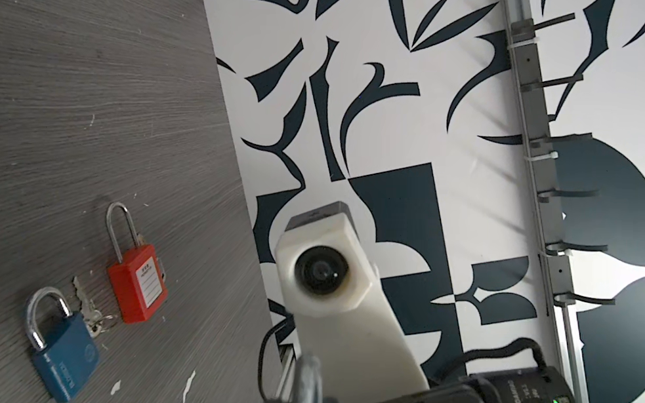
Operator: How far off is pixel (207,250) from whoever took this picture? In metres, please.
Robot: Maybe 0.51 metres.
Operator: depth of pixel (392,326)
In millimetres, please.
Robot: 185 millimetres from the camera.
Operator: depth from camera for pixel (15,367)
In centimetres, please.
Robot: 24 centimetres.
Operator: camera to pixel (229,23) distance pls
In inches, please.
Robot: Around 27 inches.
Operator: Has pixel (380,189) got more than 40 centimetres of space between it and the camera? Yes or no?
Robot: Yes
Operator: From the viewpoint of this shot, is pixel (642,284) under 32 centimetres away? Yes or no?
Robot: No
